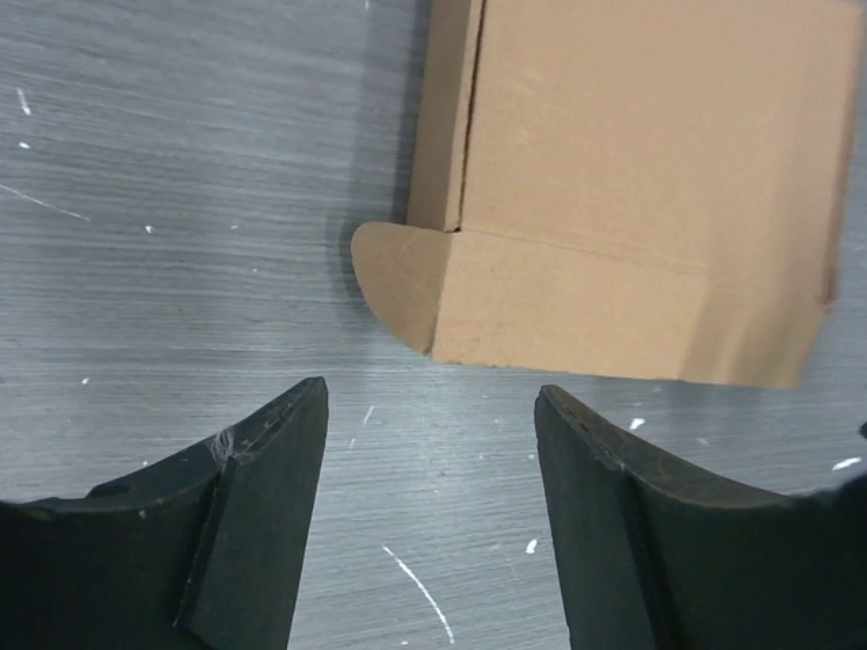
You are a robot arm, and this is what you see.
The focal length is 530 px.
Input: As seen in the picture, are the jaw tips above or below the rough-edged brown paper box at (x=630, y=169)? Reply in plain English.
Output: In the picture, the jaw tips are below the rough-edged brown paper box at (x=630, y=169).
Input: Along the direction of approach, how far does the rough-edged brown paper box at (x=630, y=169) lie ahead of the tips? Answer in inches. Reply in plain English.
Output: About 5.7 inches.
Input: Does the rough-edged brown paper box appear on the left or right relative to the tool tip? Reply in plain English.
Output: Confirmed: right.
